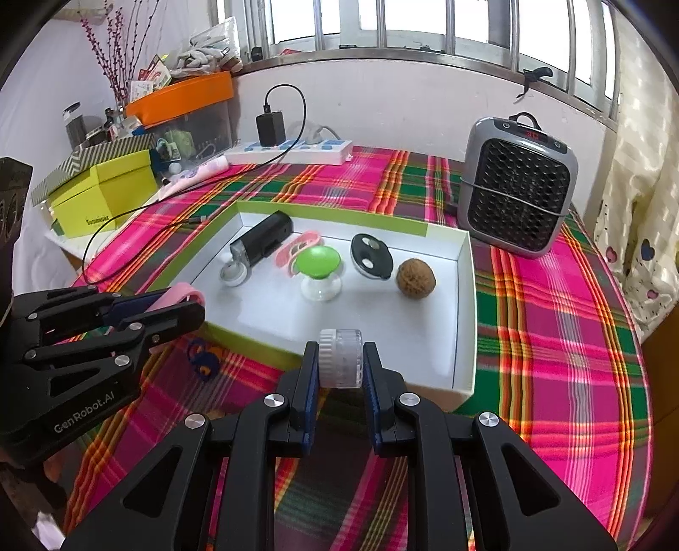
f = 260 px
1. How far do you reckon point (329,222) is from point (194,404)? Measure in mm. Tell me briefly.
Around 196 millimeters, point to point.
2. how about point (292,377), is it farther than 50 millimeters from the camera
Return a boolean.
true
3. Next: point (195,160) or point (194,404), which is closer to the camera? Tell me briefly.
Point (194,404), I think.
